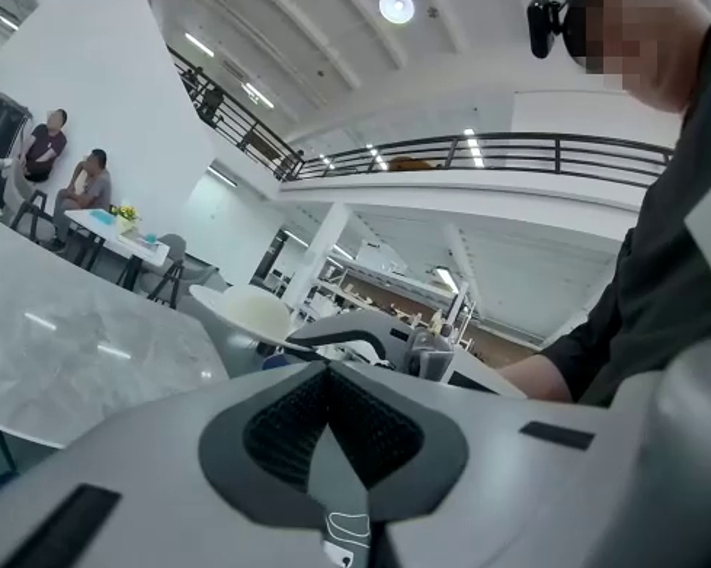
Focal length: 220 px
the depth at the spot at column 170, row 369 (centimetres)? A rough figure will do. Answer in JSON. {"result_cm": 44}
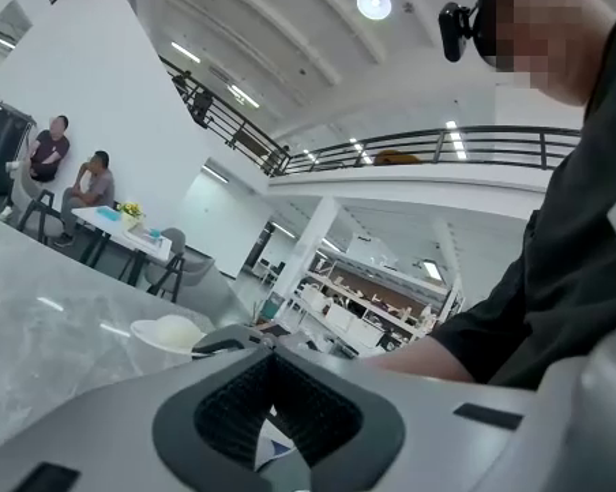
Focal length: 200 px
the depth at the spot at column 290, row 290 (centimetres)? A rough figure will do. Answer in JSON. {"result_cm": 311}
